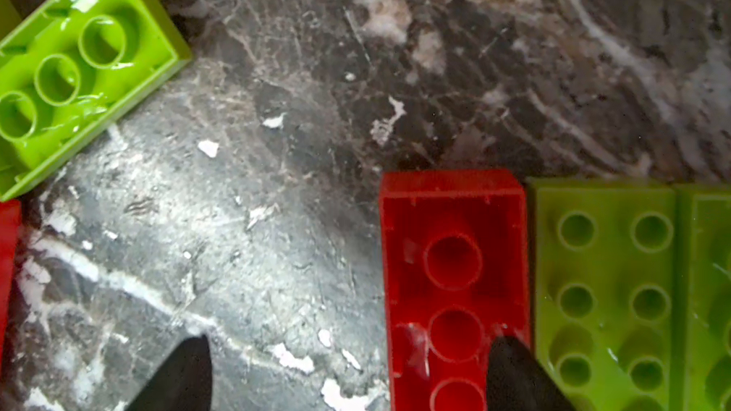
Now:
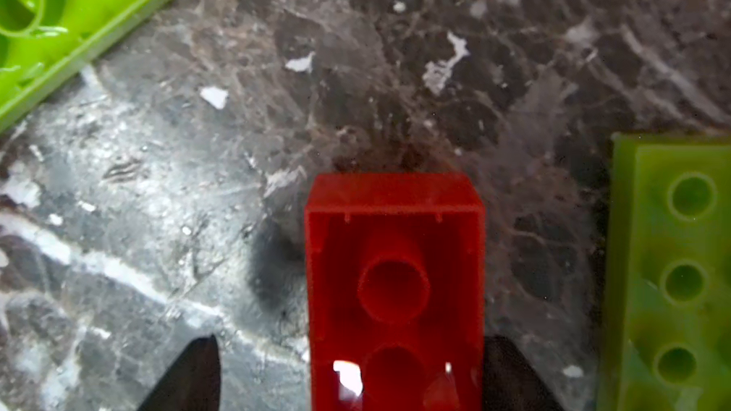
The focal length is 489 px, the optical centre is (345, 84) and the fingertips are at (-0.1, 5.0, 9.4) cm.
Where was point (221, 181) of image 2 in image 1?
[214, 215]
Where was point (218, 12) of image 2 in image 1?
[210, 82]
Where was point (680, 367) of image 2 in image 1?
[579, 374]
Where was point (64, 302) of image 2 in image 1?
[92, 312]
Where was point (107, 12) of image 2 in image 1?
[127, 86]
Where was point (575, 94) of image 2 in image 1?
[493, 145]
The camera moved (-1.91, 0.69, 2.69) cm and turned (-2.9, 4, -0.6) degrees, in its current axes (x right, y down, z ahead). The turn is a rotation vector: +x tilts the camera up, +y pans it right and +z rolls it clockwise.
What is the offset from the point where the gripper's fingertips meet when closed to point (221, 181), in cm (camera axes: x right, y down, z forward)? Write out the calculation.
In image 1: (214, 215)
Lens distortion: small
Without the rotation = (214, 215) rotated by (2.9, -4, 0.6) degrees = (177, 190)
Parallax in x = 177 - 221 = -44 px
Pixels from centre = 177 - 345 = -168 px
Depth = (focal length · move right - pixels from centre · move ahead) / parallax = (489 · (-1.91) - (-168) · 2.69) / (-44) = (-933.99 - (-451.92)) / (-44) = -482.07 / (-44) = 11.0 cm
Right of the camera ≈ -2.8 cm
Down from the camera ≈ 2.0 cm
From the fingertips = (right, down, depth) - fingertips = (-2.8, 2.0, 11.0) - (-0.1, 5.0, 9.4) = (-2.7, -3.0, 1.6) cm
Between the fingers? no
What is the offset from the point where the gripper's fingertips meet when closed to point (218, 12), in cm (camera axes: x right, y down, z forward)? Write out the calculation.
In image 1: (210, 82)
Lens distortion: small
Without the rotation = (210, 82) rotated by (2.9, -4, 0.6) degrees = (172, 55)
Parallax in x = 172 - 218 = -46 px
Pixels from centre = 172 - 345 = -173 px
Depth = (focal length · move right - pixels from centre · move ahead) / parallax = (489 · (-1.91) - (-173) · 2.69) / (-46) = (-933.99 - (-465.37)) / (-46) = -468.62 / (-46) = 10.2 cm
Right of the camera = (x - centre x) · depth / focal length = (218 - 345) · 10.2 / 489 = -2.6 cm
Down from the camera = (y - centre y) · depth / focal length = (12 - 84) · 10.2 / 489 = -1.5 cm
From the fingertips = (right, down, depth) - fingertips = (-2.6, -1.5, 10.2) - (-0.1, 5.0, 9.4) = (-2.5, -6.5, 0.8) cm
Between the fingers? no
